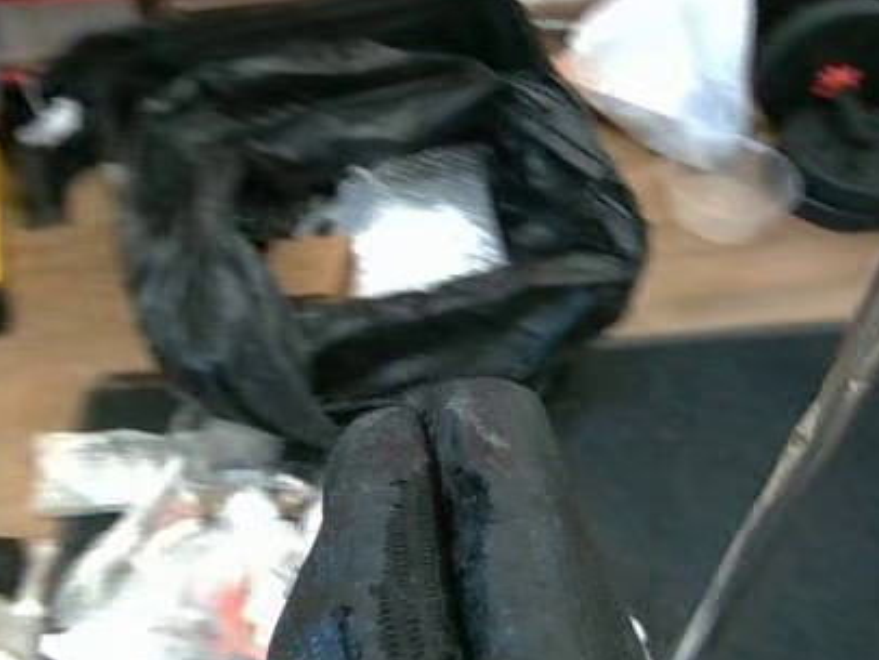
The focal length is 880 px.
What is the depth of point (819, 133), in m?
1.183
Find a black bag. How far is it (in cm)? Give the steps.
Location: (258, 102)
Edge pixels: (129, 265), (595, 123)
Apparent size = √((595 - 129)² + (265 - 123)²) = 487 px
Actual size ≈ 48.9 cm
Depth = focal length × actual size / apparent size = 880 × 48.9 / 487 = 88.4 cm
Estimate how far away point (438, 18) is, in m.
0.980
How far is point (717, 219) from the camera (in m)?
1.153
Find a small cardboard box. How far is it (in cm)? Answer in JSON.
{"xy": [312, 267], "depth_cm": 89.3}
